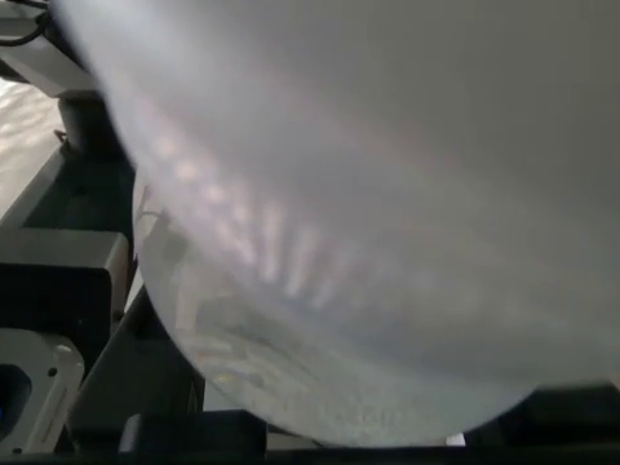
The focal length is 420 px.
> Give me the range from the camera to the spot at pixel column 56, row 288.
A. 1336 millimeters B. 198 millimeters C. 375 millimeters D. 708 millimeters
C
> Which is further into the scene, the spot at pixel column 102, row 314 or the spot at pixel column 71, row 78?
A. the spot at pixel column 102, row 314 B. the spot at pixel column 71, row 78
B
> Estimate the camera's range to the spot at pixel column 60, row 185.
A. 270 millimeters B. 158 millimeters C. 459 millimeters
C
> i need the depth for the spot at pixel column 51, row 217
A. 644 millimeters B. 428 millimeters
B
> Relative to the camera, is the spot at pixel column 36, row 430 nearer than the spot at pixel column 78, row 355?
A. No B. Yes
B
